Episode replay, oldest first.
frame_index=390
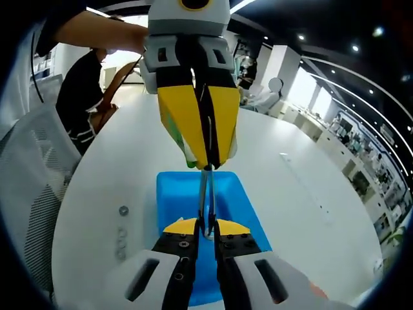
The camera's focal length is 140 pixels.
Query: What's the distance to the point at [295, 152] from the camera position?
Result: Close to 49.6 cm.
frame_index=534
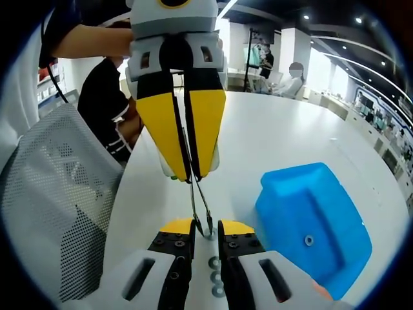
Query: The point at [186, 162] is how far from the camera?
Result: Approximately 7.1 cm.
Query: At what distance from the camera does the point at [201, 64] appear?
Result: About 7.7 cm from the camera.
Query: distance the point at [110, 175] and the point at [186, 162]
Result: Roughly 18.3 cm in a straight line.
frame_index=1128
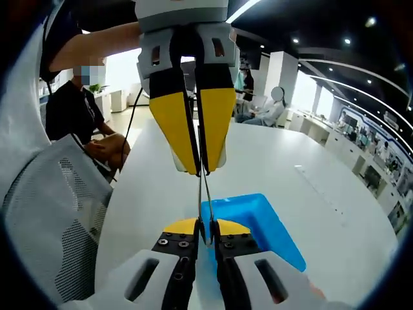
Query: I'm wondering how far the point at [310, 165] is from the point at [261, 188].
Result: ~34.9 cm
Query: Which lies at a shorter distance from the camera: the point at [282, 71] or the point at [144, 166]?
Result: The point at [144, 166].
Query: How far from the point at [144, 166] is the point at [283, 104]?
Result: roughly 218.7 cm
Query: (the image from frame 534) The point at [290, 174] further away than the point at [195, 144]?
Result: Yes.
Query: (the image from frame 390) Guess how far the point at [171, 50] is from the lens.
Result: Its depth is about 7.9 cm.
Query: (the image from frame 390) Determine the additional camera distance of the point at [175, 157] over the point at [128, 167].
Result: I'd say 5.8 cm.
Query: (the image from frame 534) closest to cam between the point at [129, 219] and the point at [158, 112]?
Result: The nearer one is the point at [158, 112].
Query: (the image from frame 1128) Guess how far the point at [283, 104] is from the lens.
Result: It's roughly 181.2 cm from the lens.
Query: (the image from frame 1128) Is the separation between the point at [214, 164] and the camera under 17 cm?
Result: Yes.
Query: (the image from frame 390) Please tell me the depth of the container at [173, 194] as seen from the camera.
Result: Around 19.9 cm.
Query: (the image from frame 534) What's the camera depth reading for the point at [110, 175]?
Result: The depth is 17.8 cm.
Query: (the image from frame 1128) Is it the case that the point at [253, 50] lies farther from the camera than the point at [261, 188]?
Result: Yes.
